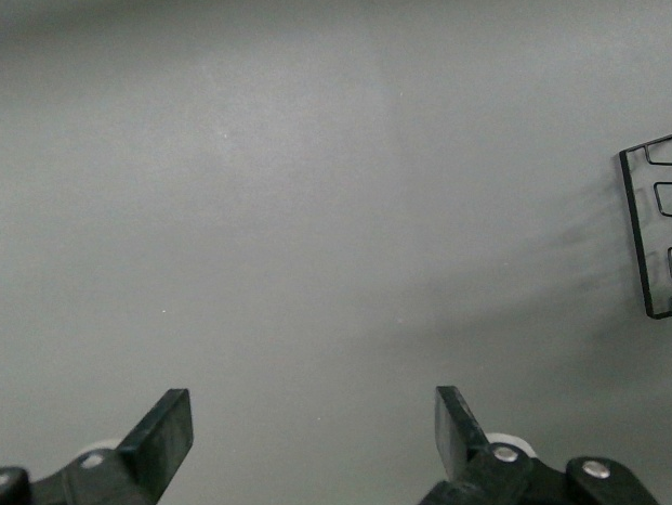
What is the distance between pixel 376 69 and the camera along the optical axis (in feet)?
1.710

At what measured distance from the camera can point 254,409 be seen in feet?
1.962

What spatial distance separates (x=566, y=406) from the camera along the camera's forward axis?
577 mm

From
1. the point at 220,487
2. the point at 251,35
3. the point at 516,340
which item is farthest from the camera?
the point at 220,487

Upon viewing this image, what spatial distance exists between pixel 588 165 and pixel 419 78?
0.242 meters

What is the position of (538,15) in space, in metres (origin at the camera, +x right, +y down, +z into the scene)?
(0.245, -0.287, 0.503)

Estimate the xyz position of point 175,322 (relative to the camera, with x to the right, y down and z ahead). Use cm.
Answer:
(-22.3, 9.7, 58.3)

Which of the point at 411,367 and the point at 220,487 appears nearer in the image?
the point at 411,367

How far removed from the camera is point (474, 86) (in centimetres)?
51.9

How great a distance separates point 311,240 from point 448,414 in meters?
0.438

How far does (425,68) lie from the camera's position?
51.8 centimetres

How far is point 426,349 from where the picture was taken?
0.573 meters

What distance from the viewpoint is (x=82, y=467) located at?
103 mm

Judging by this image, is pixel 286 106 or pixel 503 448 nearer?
pixel 503 448

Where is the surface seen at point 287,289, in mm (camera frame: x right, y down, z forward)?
(-66, 51, 569)

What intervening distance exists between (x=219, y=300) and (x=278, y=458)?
0.250 metres

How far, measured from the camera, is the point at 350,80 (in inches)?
20.65

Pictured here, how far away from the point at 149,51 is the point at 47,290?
1.162 ft

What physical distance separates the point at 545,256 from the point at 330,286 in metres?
0.287

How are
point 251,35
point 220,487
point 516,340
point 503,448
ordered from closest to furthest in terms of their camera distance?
point 503,448
point 251,35
point 516,340
point 220,487

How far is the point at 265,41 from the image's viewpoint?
522mm

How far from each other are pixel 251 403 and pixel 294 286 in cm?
18.4

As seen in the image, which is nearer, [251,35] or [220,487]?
[251,35]
